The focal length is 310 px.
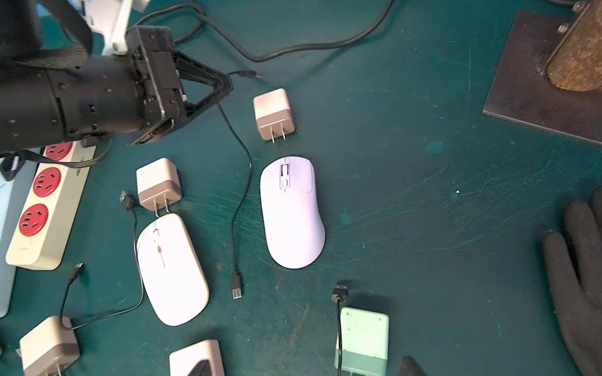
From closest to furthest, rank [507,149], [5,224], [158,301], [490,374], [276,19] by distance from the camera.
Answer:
[490,374], [158,301], [507,149], [5,224], [276,19]

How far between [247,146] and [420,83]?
21.9cm

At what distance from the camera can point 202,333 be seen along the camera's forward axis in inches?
12.00

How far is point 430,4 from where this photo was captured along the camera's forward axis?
1.416ft

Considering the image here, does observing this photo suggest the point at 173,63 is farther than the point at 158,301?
No

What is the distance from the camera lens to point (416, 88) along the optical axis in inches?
14.99

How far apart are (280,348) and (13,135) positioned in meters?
0.25

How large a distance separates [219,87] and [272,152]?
94mm

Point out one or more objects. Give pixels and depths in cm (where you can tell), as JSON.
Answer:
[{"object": "cable", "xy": [237, 282]}, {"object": "green charger", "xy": [361, 344], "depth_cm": 25.5}, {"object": "lilac mouse", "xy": [292, 213], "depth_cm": 30.7}]

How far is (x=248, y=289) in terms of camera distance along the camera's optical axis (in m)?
0.32

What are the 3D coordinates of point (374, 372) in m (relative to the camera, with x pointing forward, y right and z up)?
(0.249, 0.060, -0.141)

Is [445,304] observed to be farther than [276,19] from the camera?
No

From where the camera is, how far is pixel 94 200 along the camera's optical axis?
0.40 m

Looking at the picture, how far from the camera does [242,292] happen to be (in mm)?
316

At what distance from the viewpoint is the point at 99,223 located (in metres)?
0.38

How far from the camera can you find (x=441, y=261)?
29.5 centimetres

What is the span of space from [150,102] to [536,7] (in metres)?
0.46

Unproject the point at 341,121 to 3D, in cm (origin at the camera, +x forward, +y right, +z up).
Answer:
(38.1, 4.8, 7.4)
